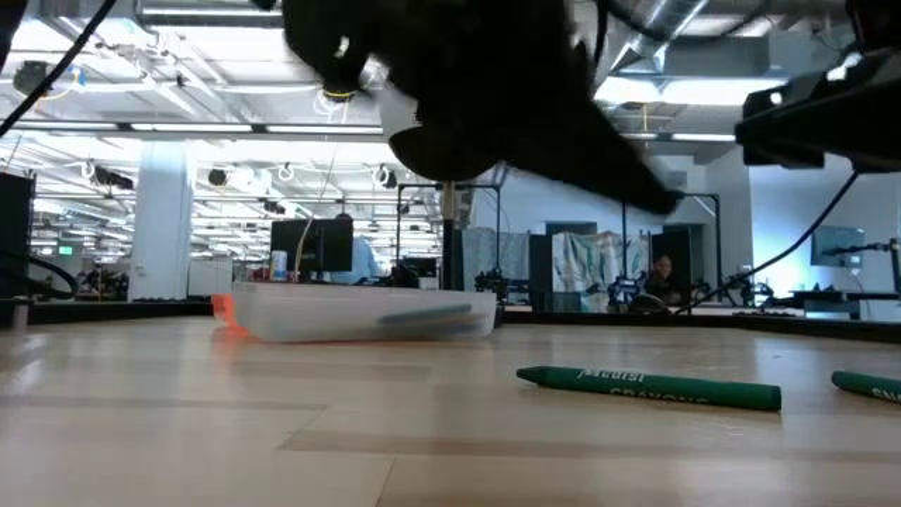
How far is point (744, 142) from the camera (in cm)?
26.5
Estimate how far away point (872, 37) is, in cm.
27.5
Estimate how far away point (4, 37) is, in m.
0.356
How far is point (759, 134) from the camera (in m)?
0.266
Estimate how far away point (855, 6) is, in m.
0.274
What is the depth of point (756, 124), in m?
0.264
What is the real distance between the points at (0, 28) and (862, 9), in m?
0.595
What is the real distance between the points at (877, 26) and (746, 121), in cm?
10.0
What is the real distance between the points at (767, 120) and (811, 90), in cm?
3.9
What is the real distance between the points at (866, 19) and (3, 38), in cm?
60.0
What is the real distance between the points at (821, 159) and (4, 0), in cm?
58.5
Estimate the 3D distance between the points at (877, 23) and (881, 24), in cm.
0.2
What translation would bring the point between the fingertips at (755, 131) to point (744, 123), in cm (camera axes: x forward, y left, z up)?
0.9, 0.0, 0.7
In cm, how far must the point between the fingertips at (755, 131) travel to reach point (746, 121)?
1.2
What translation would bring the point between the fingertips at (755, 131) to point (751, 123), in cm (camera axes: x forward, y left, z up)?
1.0, -0.4, 0.7
